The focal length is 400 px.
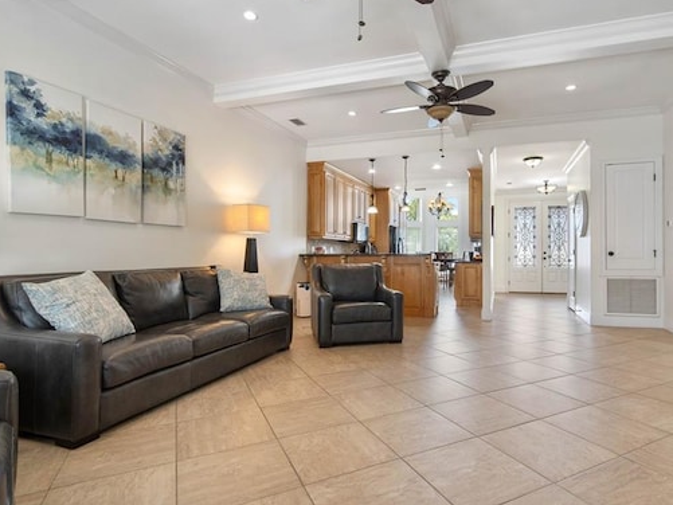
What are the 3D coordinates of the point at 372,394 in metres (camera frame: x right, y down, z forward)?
(0.28, 1.04, 2.89)

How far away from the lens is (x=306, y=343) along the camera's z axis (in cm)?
461

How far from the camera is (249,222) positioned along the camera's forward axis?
198 inches

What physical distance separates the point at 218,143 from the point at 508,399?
14.1 feet

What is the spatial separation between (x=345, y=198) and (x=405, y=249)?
5177 millimetres

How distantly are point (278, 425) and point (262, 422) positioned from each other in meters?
0.12

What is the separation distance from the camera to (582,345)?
4.24 m

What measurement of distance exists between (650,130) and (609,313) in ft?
8.58

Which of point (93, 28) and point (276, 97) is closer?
point (93, 28)

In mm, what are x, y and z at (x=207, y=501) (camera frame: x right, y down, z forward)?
(-530, 1043, 1709)

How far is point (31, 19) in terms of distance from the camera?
3156 mm

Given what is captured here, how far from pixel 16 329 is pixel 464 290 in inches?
274

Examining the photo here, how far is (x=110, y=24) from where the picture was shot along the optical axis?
3613 mm

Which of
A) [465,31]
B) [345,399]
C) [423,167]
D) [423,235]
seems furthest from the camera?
[423,235]

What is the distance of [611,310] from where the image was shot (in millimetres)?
5343

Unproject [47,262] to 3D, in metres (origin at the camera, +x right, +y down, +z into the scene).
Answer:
(-2.17, 0.08, 3.23)

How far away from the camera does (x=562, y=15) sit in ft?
10.4

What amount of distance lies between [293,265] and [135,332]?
12.3 ft

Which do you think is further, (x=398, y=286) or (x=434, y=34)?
(x=398, y=286)

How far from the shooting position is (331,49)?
12.8 feet

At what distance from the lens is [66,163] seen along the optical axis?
3.33 meters

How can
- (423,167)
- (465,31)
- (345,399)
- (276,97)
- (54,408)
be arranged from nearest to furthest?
1. (54,408)
2. (345,399)
3. (465,31)
4. (276,97)
5. (423,167)

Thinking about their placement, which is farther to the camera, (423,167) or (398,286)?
(423,167)
